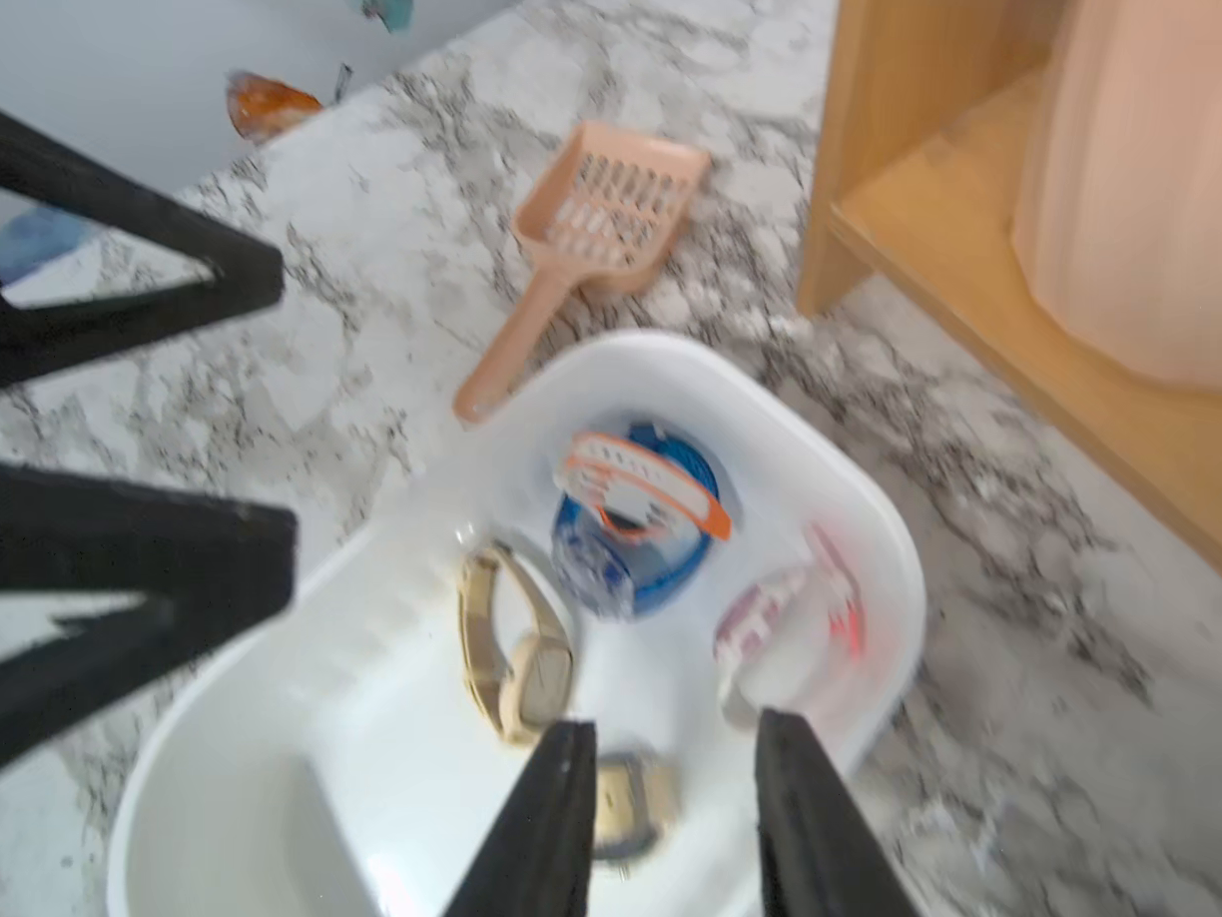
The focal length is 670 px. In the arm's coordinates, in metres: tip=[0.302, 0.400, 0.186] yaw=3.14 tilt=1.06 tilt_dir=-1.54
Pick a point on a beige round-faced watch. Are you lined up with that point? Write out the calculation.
Beige round-faced watch: at (522, 689)
Where the gripper would land if lowered vertically: (685, 827)
Gap right in the picture ≈ -0.057 m
Gap up in the picture ≈ 0.037 m
Picture right, in the arm's axes = (cos(yaw), sin(yaw)) = (cos(3.14), sin(3.14)) = (-1.000, 0.002)
Picture up, in the arm's axes = (-sin(yaw), cos(yaw)) = (-0.002, -1.000)
Move = gap right × picture right + gap up × picture up = -0.057 × (-1.000, 0.002) + 0.037 × (-0.002, -1.000) = (0.057, -0.037) m
New position = tip + move = (0.302, 0.400) + (0.057, -0.037) = (0.359, 0.363) m
Length of the move = √(0.057² + (-0.037)²) = 0.068 m
Lined up (within 0.02 m)? 0.068 ≥ 0.02, so no
